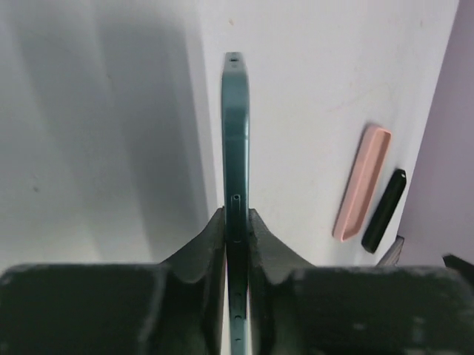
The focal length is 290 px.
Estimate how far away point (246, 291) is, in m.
0.103
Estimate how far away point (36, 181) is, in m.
0.112
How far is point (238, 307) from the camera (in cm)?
10.5
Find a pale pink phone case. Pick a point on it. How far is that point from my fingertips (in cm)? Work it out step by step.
Where the fingertips would meet: at (235, 214), depth ≈ 14.9 cm
Pale pink phone case: at (375, 140), depth ≈ 36.7 cm
Ahead = object depth − fingertip depth = 36.7 − 14.9 = 21.8 cm
Right of the fingertips ≈ 17.6 cm
Down from the fingertips ≈ -6.7 cm
Total distance = √(ahead² + right² + down²) = √(21.8² + 17.6² + (-6.7)²) = 28.8 cm
